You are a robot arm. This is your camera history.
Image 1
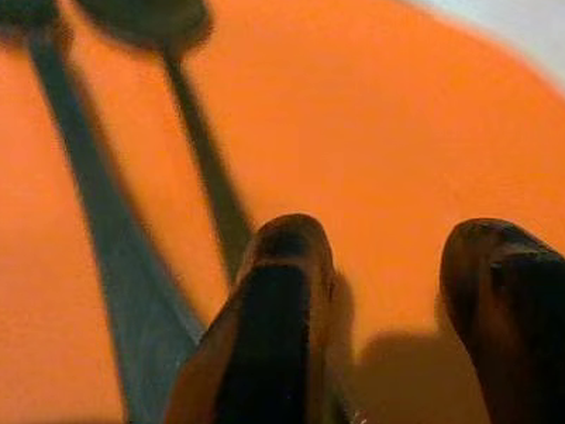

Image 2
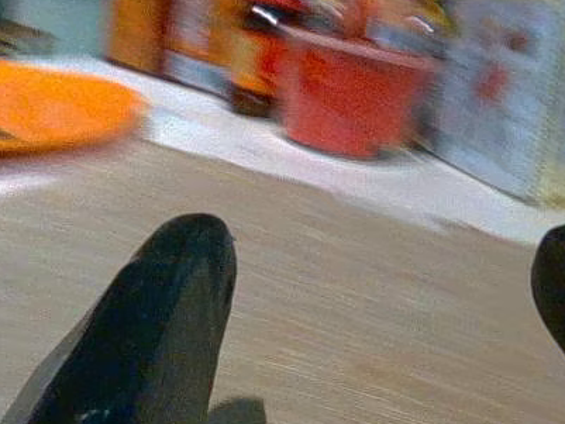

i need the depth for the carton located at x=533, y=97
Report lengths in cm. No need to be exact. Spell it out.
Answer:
forty centimetres
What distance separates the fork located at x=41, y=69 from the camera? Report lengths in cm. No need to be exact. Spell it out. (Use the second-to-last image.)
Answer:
sixteen centimetres
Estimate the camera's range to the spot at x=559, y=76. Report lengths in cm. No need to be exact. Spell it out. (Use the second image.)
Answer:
thirty-seven centimetres
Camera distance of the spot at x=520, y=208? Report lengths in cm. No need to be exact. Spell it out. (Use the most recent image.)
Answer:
forty centimetres
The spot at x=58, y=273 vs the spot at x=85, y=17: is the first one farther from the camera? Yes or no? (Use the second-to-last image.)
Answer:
no
